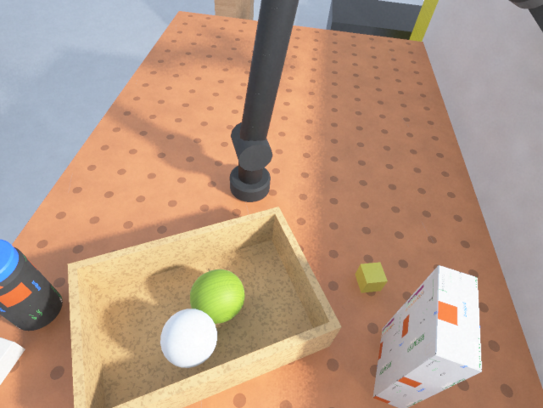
(1) Say the depth of the ball at pixel [188, 338].
Solution: about 39.0 centimeters
(2) How far away does pixel [362, 319] sit from the point where this was shot?
Solution: about 51.0 centimeters
(3) how far between the ball at pixel [188, 338] and the block at pixel [371, 277]
Solution: about 27.8 centimeters
(4) Please report the distance between the lens and the block at pixel [371, 277].
Solution: about 51.8 centimeters
(5) I wonder if the box at pixel [430, 340] is further away from the camera than pixel [176, 348].
Solution: no
(6) depth of pixel [181, 18]
Solution: about 109.5 centimeters
(7) How far does pixel [272, 9] lie from the point of view of this shot?
Solution: about 40.1 centimeters
